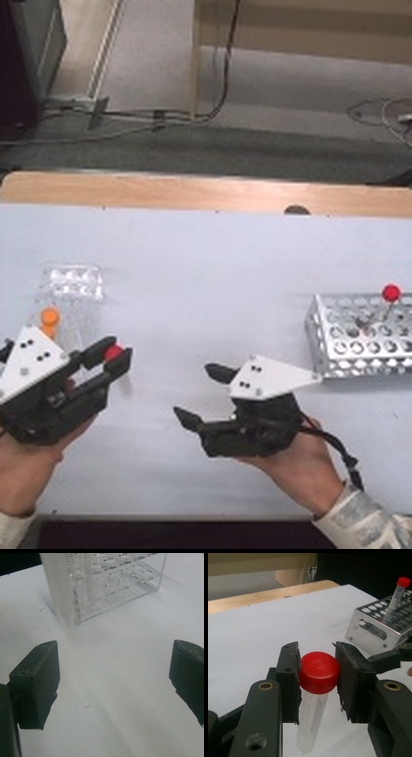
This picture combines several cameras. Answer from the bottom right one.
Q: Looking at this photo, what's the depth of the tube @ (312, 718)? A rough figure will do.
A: 12 cm
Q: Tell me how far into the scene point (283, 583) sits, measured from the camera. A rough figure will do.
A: 221 cm
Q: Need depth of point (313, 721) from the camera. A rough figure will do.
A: 13 cm
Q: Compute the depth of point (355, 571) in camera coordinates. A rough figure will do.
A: 129 cm
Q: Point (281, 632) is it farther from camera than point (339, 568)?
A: No
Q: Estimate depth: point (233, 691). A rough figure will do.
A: 27 cm
